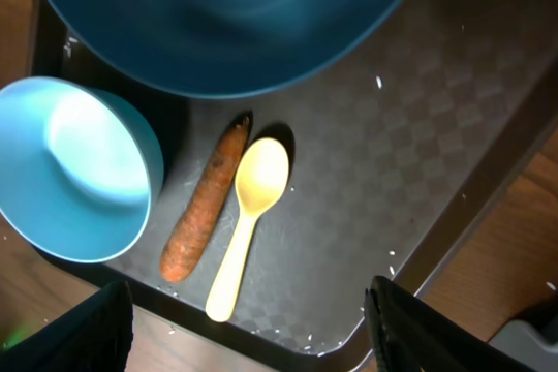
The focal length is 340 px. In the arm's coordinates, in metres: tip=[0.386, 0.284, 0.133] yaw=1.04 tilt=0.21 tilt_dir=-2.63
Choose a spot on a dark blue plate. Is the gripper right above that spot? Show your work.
Dark blue plate: pixel (225, 41)
Where the gripper would land: (280, 176)
Gap right in the image ≈ -0.037 m
Gap up in the image ≈ 0.080 m
Image right, in the arm's axes = (cos(yaw), sin(yaw)) = (cos(1.04), sin(1.04)) = (0.506, 0.862)
Image up, in the arm's axes = (-sin(yaw), cos(yaw)) = (-0.862, 0.506)
Move = gap right · image right + gap up · image up = -0.037 · (0.506, 0.862) + 0.080 · (-0.862, 0.506) = (-0.088, 0.009) m
New position = tip + move = (0.386, 0.284) + (-0.088, 0.009) = (0.298, 0.293) m
Distance to move = √((-0.088)² + 0.009²) = 0.088 m
Lined up (within 0.02 m)? 0.088 ≥ 0.02, so no
